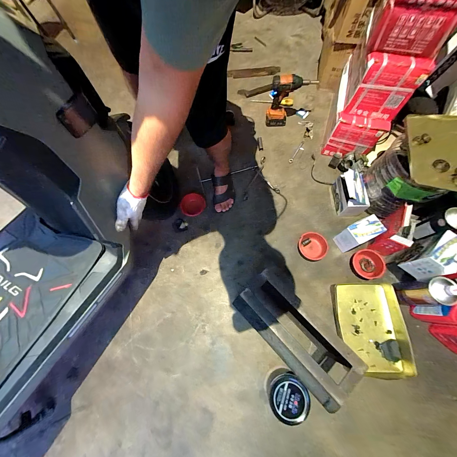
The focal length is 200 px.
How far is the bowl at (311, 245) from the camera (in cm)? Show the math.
Opposite edges: (297, 247), (328, 247)
Physical size ≈ 13.4 cm
Apparent size = 328 - 297 = 31 px
Depth = focal length · physical size / apparent size = 200 · 13.4 / 31 = 86.5 cm
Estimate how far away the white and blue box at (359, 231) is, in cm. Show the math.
Opposite edges: (336, 246), (380, 220)
Physical size ≈ 20.4 cm
Apparent size = √((380 - 336)² + (246 - 220)²) = 51 px
Depth = focal length · physical size / apparent size = 200 · 20.4 / 51 = 80.0 cm
